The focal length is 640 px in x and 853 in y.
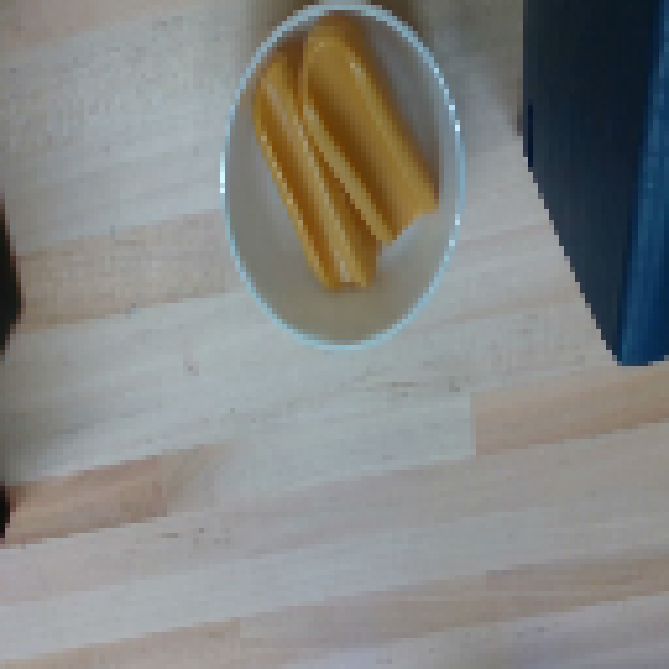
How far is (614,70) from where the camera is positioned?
202 mm

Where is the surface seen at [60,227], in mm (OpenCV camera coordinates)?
(-150, -43, 354)

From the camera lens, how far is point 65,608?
17.55 inches

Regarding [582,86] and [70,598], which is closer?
[582,86]

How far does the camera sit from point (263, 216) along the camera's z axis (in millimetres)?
338

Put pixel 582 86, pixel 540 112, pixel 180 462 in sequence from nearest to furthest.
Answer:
pixel 582 86 → pixel 540 112 → pixel 180 462

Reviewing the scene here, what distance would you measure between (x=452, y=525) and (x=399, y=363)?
0.314 feet

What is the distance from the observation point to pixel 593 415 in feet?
1.275

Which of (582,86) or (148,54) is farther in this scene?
(148,54)

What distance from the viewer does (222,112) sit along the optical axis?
1.094ft

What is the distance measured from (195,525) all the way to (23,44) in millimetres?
231

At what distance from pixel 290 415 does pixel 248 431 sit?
0.027 metres

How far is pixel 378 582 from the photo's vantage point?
0.433 m

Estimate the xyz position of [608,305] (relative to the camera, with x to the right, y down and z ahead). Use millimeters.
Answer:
(89, -7, 212)

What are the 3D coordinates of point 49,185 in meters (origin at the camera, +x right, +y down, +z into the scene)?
(-0.152, -0.059, 0.346)

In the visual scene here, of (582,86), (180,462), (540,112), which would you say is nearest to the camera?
(582,86)

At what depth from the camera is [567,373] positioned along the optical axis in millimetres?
379

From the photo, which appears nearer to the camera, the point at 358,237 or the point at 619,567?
the point at 358,237

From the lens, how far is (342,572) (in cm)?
43.1

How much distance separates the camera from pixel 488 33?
0.319 meters

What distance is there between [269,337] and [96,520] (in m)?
0.153

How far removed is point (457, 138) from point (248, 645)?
11.81 inches

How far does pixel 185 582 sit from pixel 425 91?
28.4 cm
